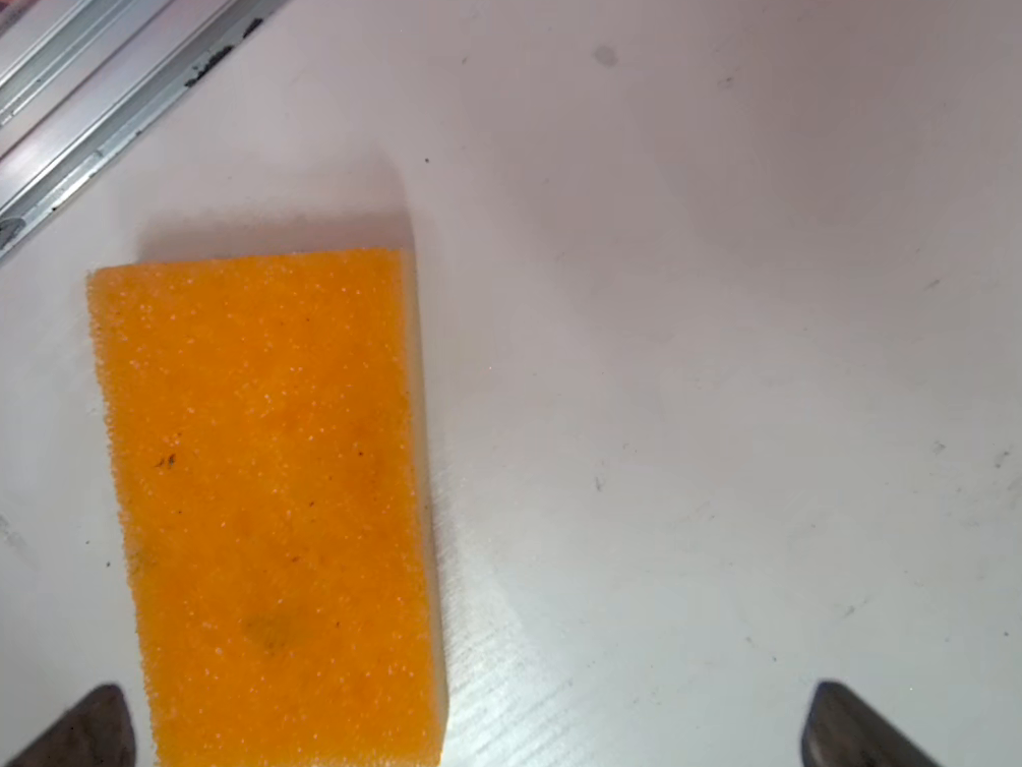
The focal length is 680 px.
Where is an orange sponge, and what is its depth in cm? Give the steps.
Pixel: (272, 513)
Edges: (123, 531), (428, 507)
Apparent size = sqrt((428 - 123)^2 + (531 - 507)^2) = 306 px
Actual size ≈ 6.9 cm
Distance = focal length * actual size / apparent size = 680 * 6.9 / 306 = 15.3 cm
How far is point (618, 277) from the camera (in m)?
0.162
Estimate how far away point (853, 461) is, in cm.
16.7
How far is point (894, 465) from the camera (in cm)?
16.7
